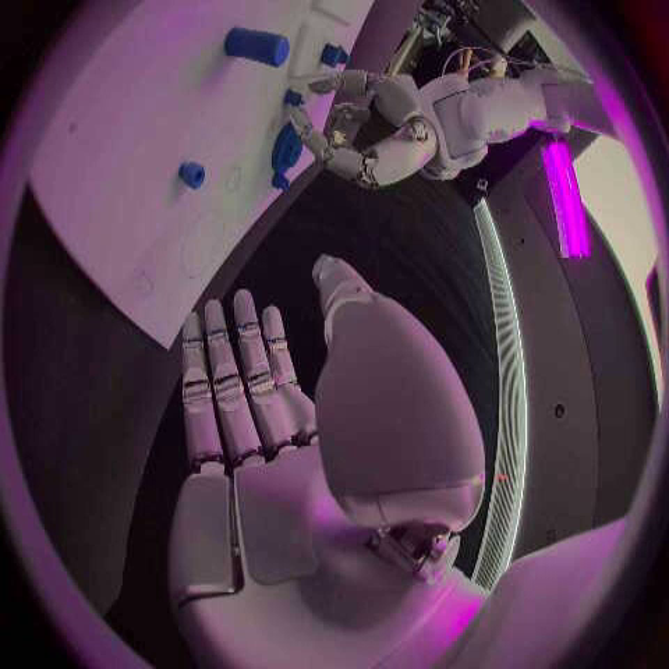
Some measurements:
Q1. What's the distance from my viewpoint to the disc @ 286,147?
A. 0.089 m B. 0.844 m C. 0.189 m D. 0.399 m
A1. C. 0.189 m

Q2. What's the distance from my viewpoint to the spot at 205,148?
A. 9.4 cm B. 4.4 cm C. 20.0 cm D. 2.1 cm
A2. A. 9.4 cm

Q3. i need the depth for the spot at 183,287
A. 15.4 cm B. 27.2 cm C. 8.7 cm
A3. A. 15.4 cm

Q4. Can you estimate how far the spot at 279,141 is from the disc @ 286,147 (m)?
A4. 0.014 m.

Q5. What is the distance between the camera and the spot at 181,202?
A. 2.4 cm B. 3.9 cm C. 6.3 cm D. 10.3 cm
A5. D. 10.3 cm

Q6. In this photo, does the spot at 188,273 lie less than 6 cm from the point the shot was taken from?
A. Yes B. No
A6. B. No

